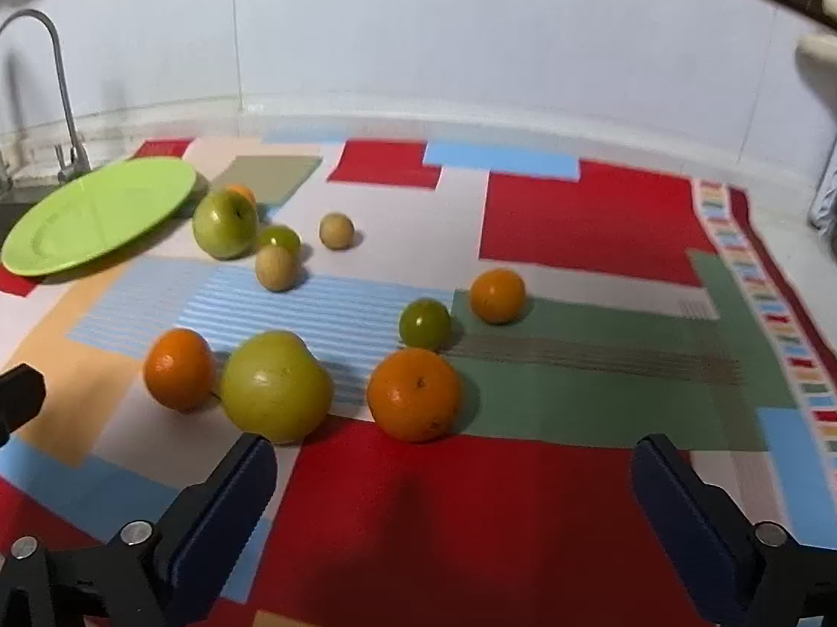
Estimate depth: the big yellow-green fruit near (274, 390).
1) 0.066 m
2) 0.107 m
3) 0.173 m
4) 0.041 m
3) 0.173 m
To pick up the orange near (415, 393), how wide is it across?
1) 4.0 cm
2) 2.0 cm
1) 4.0 cm
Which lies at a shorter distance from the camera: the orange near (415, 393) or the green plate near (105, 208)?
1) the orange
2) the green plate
1) the orange
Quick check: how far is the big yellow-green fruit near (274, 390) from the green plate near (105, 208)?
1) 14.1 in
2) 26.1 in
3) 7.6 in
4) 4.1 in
1) 14.1 in
